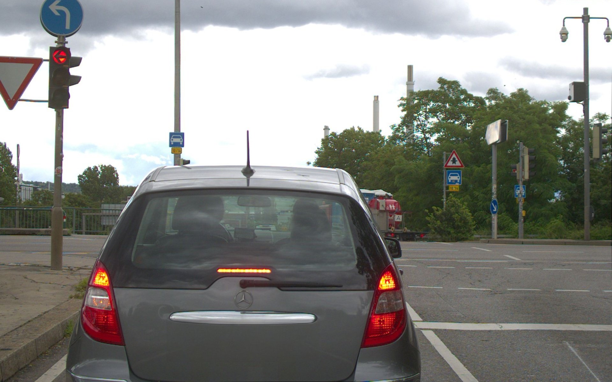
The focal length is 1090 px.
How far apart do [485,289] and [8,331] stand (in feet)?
27.3

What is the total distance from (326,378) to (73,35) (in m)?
11.2

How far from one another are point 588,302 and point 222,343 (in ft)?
32.6

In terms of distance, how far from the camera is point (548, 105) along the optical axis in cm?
5931

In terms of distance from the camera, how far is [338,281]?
526 cm

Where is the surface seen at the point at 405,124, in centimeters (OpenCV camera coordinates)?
(706, -434, 7567)

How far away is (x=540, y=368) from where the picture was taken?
8989 millimetres

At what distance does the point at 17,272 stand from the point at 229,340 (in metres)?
10.2

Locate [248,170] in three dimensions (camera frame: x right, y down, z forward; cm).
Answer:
(-31, -9, 607)

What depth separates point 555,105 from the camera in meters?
58.9

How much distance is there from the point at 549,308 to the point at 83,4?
7.58 m

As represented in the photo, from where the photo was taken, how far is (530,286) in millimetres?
16442

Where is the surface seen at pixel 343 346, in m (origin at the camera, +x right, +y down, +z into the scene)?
(0.18, 0.74, 5.08)

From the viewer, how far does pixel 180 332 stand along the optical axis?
5.08m

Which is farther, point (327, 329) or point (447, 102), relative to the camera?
point (447, 102)

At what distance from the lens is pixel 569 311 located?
1302 centimetres

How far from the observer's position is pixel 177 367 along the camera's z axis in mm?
5002

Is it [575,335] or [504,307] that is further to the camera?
[504,307]

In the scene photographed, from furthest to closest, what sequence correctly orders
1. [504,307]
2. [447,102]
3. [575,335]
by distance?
[447,102] > [504,307] > [575,335]

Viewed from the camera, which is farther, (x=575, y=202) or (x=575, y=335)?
(x=575, y=202)

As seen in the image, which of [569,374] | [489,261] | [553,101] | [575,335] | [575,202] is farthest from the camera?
[553,101]

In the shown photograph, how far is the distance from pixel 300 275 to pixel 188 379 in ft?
2.66

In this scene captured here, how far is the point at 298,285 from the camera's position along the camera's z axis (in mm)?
5261
